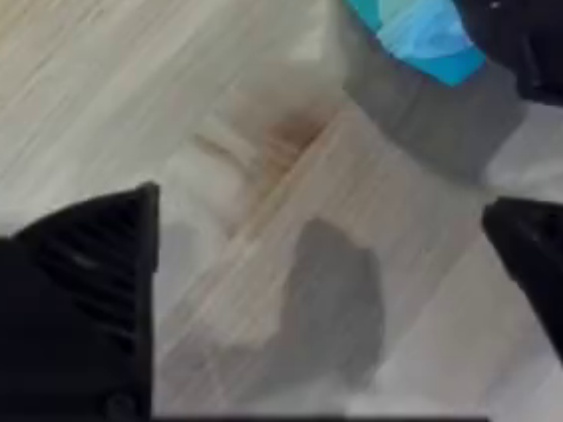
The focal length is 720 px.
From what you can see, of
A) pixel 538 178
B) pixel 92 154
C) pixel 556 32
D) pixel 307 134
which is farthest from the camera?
pixel 538 178

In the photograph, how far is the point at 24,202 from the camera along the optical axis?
30.6 centimetres

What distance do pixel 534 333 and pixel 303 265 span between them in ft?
0.392

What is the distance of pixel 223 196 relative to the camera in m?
0.336

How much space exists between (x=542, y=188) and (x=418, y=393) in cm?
12.3

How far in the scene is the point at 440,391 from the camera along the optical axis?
1.172ft

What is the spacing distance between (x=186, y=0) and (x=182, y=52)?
2.7 cm

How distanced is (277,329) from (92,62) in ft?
0.488

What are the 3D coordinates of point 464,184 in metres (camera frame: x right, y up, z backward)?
(0.088, 0.014, -0.377)

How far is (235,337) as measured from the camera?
0.328 metres

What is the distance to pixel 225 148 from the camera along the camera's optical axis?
1.113 ft

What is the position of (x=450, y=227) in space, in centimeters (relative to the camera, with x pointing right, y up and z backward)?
(8.0, -0.8, -37.1)

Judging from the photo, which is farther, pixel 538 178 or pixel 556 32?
pixel 538 178

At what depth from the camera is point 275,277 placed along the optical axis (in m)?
0.338

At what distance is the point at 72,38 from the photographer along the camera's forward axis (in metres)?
0.323

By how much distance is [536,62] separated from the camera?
0.257 meters

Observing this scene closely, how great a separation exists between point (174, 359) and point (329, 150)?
0.123 meters

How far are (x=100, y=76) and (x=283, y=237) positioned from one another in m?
0.113

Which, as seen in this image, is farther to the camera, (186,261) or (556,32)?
(186,261)

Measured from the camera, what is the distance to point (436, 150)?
375mm

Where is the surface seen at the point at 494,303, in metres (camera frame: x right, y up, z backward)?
(0.100, -0.044, -0.373)

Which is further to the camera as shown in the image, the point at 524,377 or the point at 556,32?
the point at 524,377

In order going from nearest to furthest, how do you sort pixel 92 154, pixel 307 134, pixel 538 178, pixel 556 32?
pixel 556 32 → pixel 92 154 → pixel 307 134 → pixel 538 178
